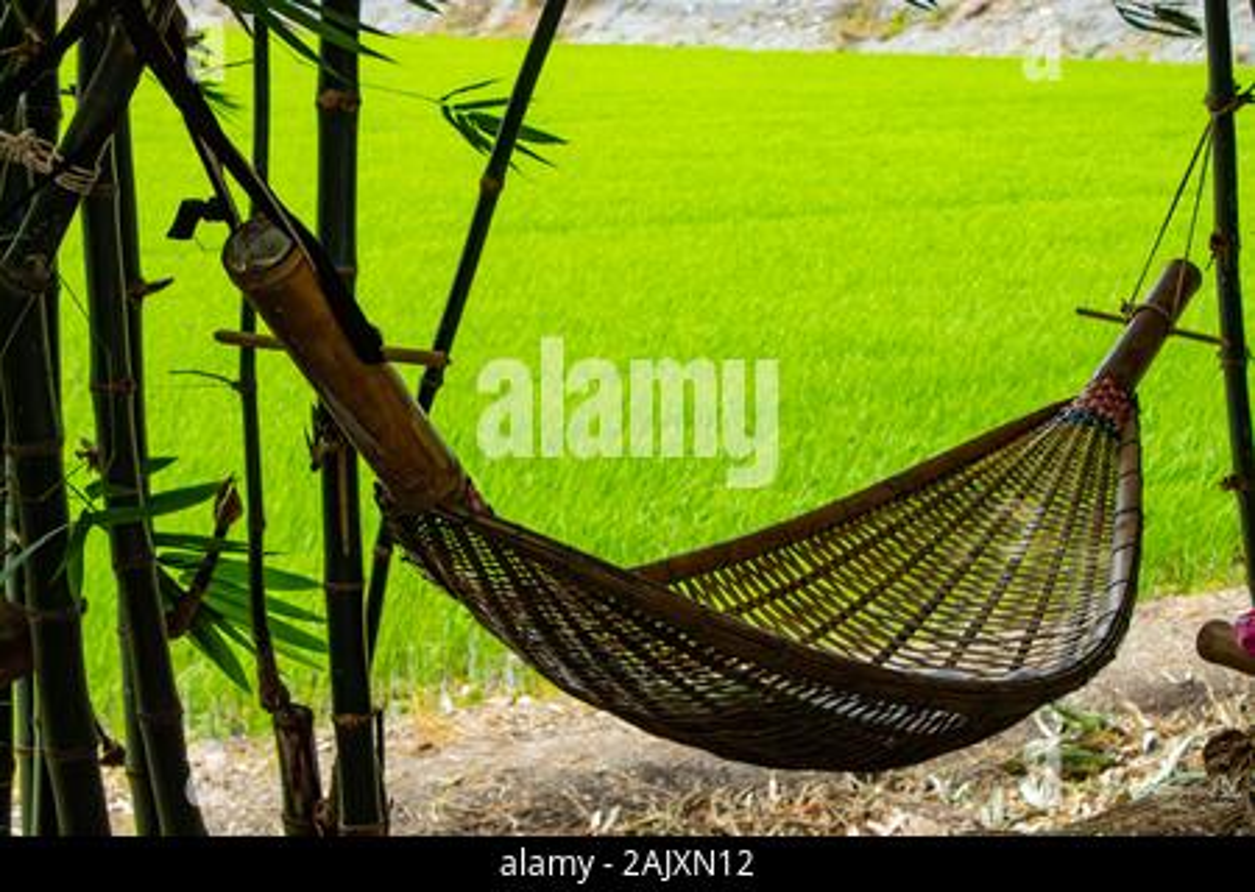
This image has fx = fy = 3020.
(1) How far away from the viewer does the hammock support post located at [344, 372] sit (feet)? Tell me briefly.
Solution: About 14.0 feet.
